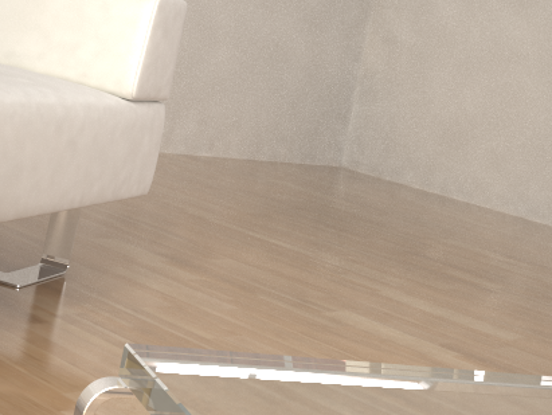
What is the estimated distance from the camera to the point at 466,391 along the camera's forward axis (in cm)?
114

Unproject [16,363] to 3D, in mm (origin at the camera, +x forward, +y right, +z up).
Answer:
(1798, -377, -220)

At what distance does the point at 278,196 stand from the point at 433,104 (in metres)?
1.47

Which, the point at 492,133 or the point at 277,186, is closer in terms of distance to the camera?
the point at 277,186

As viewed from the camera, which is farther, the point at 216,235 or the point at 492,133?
the point at 492,133

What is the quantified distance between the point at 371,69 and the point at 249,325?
3.49 metres

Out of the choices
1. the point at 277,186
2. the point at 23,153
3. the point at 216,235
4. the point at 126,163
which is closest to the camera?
the point at 23,153

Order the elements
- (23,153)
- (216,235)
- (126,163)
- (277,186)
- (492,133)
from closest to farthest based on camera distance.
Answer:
(23,153) < (126,163) < (216,235) < (277,186) < (492,133)

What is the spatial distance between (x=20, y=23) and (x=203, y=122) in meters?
2.77

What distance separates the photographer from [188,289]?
2.49m

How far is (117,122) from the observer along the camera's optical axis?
209 cm

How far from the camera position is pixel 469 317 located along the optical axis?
279cm

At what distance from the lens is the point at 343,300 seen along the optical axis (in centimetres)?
270

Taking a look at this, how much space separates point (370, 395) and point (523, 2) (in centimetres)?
430

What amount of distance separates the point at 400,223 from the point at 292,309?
5.58ft

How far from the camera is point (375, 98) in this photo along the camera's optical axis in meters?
5.62

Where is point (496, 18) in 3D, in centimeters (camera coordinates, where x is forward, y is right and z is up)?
(520, 99, 84)

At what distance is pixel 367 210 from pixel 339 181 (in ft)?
2.46

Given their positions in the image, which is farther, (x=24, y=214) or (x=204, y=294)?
(x=204, y=294)

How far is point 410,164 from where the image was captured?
5485 mm

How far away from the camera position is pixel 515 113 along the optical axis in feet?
16.9

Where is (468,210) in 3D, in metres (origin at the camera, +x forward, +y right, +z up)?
(4.99, 0.80, -0.01)

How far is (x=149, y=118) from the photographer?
2241 mm
